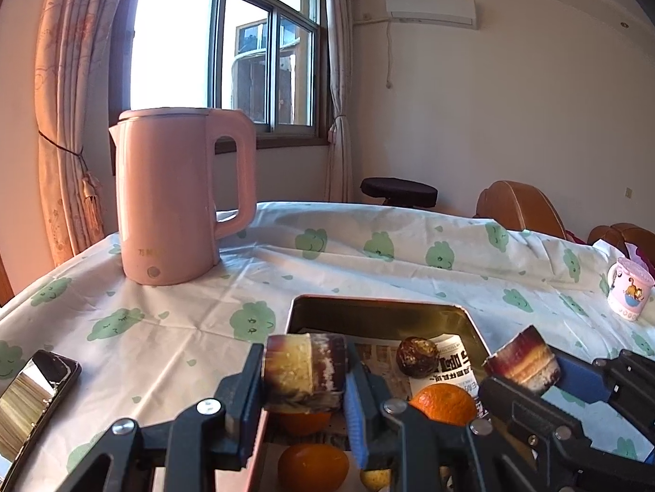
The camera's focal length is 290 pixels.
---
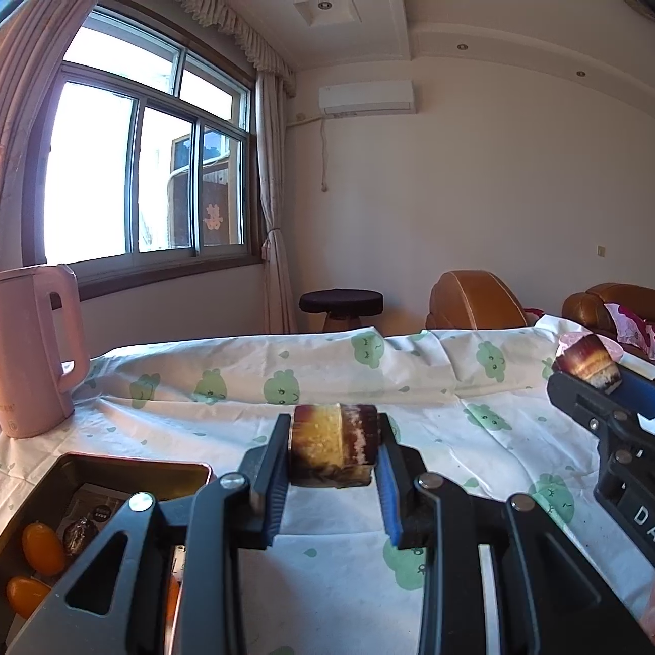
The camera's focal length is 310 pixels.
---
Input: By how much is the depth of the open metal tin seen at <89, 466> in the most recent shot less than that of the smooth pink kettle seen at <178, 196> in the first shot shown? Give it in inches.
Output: 5
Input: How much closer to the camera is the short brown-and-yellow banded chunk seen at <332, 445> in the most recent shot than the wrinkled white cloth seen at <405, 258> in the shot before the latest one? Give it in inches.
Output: 12
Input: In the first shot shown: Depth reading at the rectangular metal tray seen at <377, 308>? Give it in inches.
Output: 9
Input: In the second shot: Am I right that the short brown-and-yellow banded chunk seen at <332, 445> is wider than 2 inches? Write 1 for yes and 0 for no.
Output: 0
